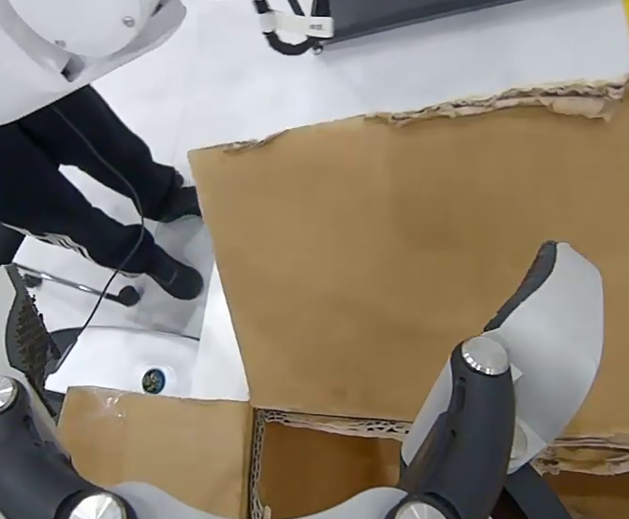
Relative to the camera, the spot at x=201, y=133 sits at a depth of 1.5 metres.
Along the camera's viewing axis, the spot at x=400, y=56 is 1.3 metres out.
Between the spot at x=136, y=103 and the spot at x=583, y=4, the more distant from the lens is the spot at x=136, y=103.
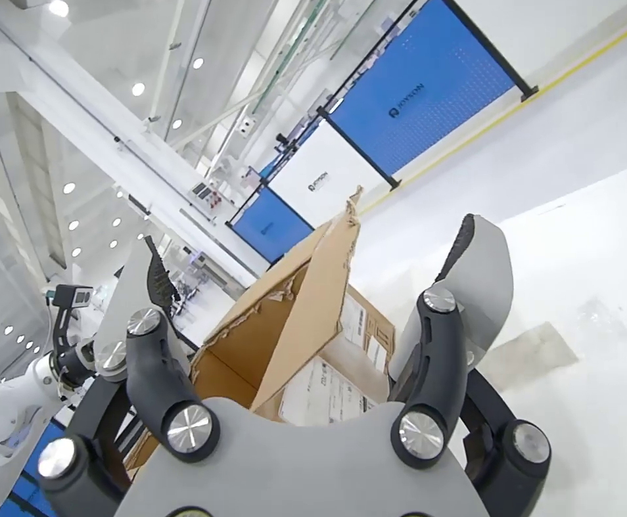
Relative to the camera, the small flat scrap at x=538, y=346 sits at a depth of 0.3 metres.
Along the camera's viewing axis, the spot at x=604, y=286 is 0.3 metres out.
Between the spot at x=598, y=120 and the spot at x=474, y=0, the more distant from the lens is the spot at x=474, y=0.
